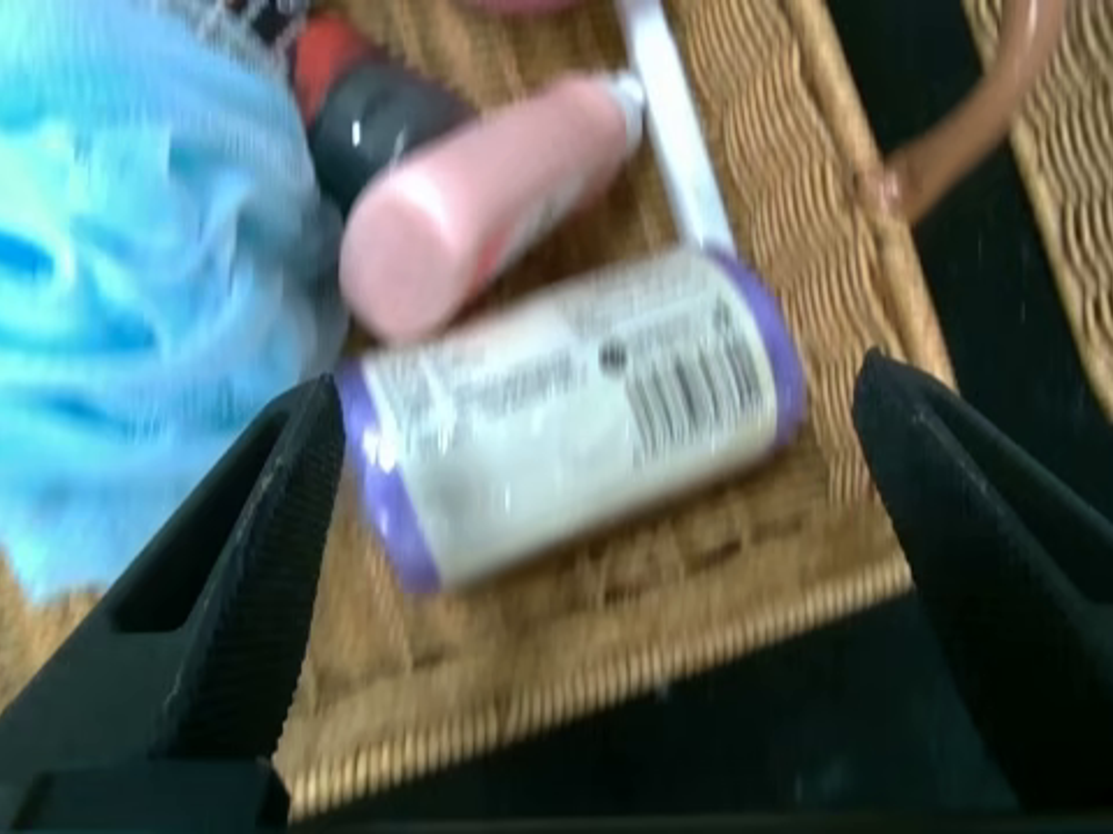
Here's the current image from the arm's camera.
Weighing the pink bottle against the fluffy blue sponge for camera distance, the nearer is the fluffy blue sponge.
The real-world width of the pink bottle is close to 4 cm.
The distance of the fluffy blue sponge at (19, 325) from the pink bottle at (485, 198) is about 10 cm.
